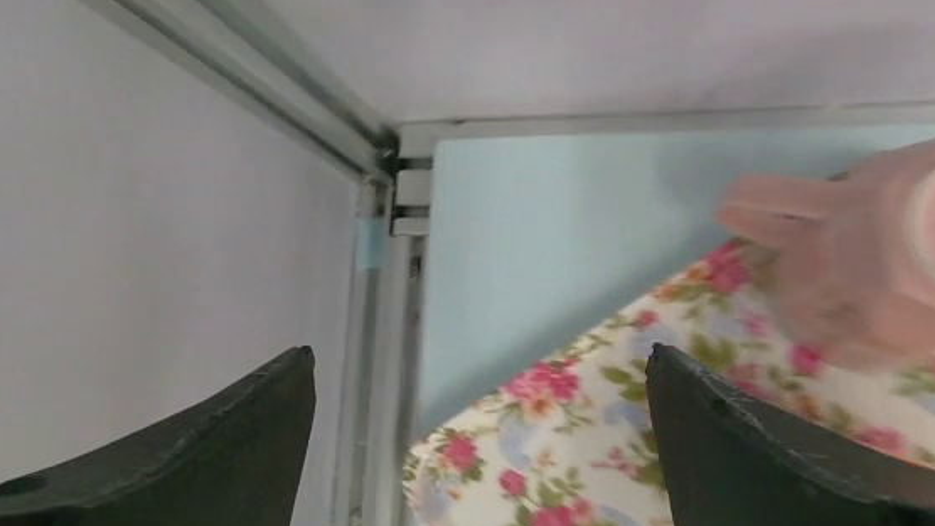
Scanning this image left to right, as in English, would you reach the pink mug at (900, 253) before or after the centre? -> after
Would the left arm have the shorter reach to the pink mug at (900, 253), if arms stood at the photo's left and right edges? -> no
